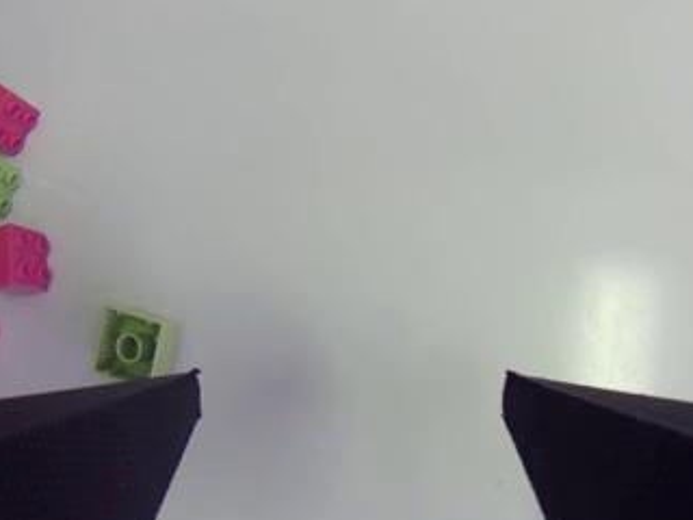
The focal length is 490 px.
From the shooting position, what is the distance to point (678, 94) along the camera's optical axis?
0.22 metres

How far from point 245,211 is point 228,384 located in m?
0.08

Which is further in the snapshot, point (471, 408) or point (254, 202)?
point (254, 202)

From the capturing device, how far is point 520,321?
0.679ft

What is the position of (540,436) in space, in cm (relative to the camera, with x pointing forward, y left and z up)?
(9.5, -4.1, -3.8)

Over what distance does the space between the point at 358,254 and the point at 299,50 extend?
0.356ft

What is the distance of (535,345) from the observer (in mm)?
205

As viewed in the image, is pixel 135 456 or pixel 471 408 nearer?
pixel 135 456

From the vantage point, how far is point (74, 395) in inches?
2.95

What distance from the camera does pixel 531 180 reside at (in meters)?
0.21

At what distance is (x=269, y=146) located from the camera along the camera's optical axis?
0.23 metres

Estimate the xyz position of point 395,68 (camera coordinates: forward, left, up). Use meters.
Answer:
(0.228, -0.023, 0.094)

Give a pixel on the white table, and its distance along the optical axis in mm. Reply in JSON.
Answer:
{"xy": [594, 89], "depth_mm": 220}

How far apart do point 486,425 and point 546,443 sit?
117 mm

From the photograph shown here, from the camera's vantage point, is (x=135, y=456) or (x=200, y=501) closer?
(x=135, y=456)

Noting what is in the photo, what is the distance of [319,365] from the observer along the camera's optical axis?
0.693ft

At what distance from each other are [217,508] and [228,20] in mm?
248

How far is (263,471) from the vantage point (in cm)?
20.6
